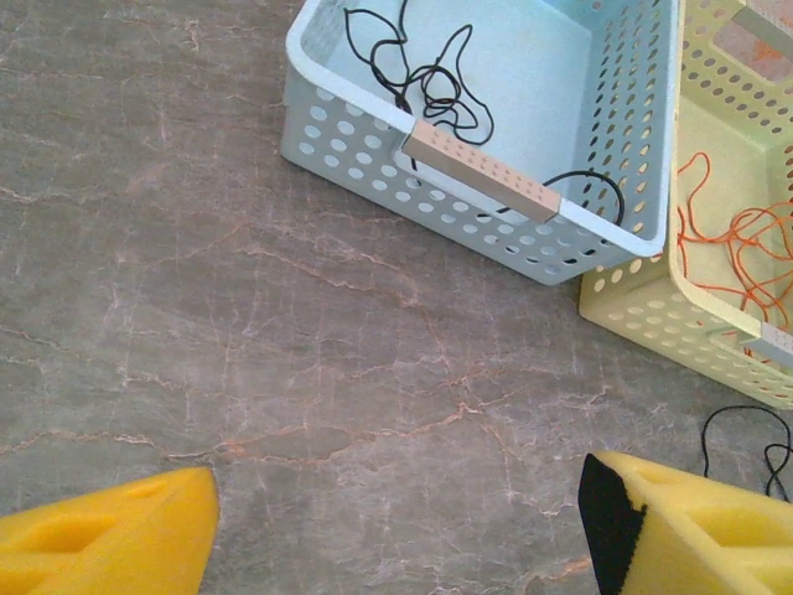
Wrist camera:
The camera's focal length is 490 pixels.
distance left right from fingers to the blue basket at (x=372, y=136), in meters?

Probably 0.013 m left.

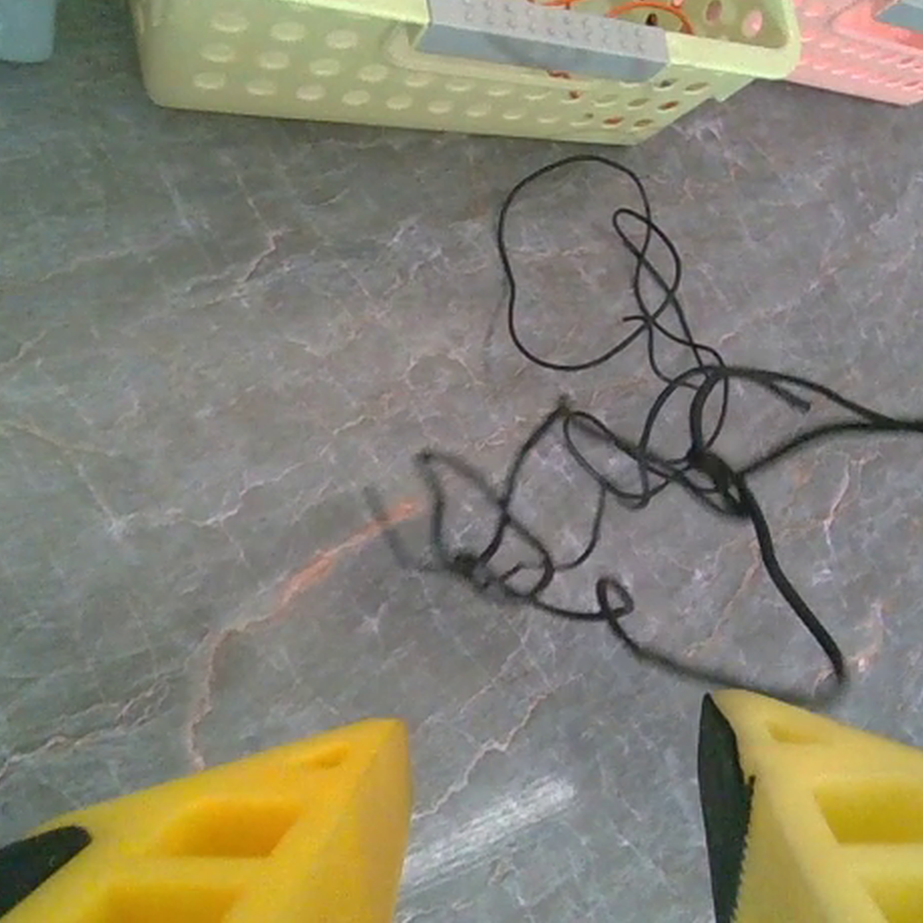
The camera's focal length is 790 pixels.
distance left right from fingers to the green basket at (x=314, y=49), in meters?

Probably 0.067 m left.

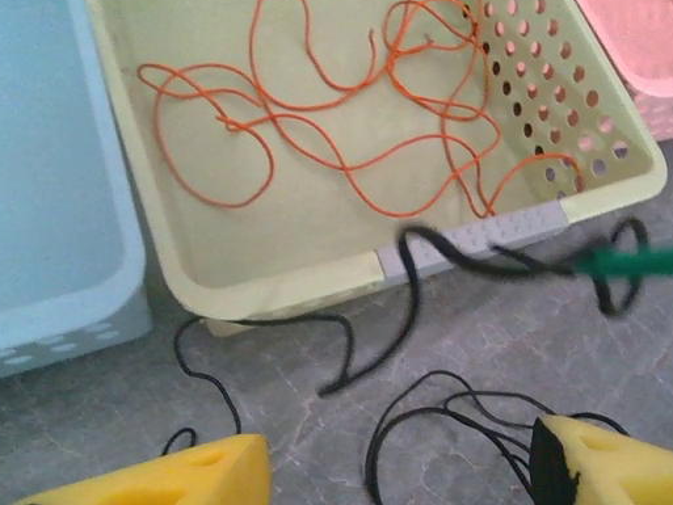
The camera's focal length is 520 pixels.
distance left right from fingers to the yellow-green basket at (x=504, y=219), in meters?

Probably 0.038 m right.

